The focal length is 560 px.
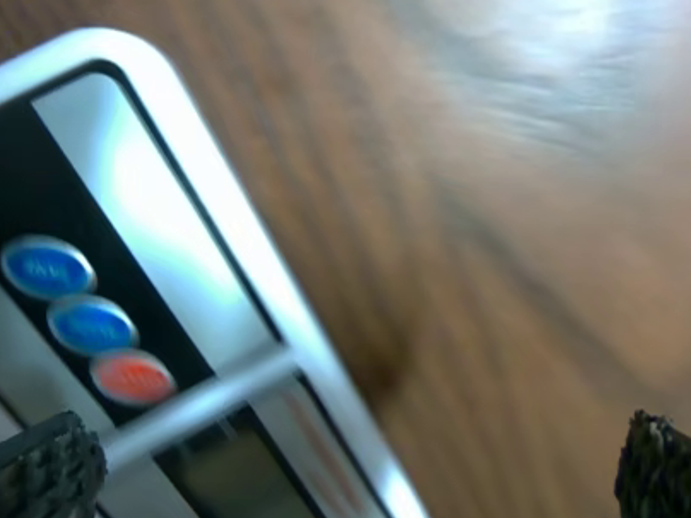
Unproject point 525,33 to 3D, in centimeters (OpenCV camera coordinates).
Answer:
(4.0, -5.0, 12.2)

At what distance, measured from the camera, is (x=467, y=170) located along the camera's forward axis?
132 mm

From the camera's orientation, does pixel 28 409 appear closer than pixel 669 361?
Yes

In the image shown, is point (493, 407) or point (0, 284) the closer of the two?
point (0, 284)

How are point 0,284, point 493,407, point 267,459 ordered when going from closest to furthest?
point 0,284 → point 267,459 → point 493,407

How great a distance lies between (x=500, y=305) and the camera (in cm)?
14.6

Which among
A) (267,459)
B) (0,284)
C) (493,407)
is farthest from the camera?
(493,407)

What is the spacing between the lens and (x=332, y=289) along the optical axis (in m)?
0.139

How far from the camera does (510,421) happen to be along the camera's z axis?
0.522 ft

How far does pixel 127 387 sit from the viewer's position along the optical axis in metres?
0.121

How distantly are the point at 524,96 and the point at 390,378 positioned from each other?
79 millimetres

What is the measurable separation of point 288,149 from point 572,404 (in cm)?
10.9

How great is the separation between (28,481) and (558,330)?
0.412 feet

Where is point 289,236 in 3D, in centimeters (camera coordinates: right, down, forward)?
(-1.3, -0.5, 13.3)

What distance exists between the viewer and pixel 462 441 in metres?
0.160

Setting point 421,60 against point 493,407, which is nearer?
point 421,60

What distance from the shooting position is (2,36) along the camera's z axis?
0.369 ft

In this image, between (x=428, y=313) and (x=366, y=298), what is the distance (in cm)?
1.7

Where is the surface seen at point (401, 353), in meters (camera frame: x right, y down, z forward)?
(0.015, 0.025, 0.148)

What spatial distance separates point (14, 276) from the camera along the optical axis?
4.30 inches

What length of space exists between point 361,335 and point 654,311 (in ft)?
0.270

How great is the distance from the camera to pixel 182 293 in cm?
11.7
